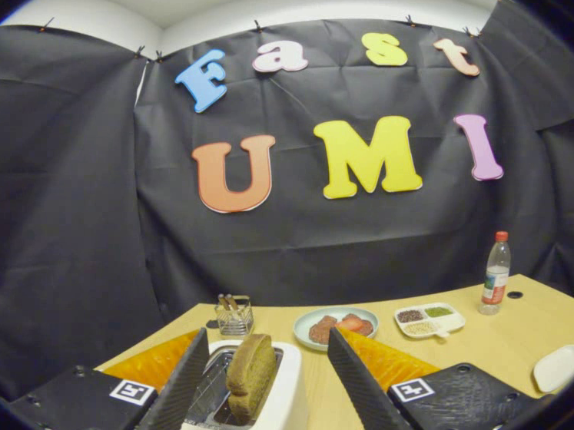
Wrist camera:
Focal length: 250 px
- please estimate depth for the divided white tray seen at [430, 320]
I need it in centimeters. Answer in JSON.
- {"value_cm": 46.5}
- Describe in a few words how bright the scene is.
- Brightly and evenly lit
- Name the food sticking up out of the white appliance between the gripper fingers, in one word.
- Bread
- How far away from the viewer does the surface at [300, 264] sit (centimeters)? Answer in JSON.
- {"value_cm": 82.9}
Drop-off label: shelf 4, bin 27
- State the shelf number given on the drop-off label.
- Shelf 4
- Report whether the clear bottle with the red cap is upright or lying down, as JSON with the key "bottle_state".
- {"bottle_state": "upright"}
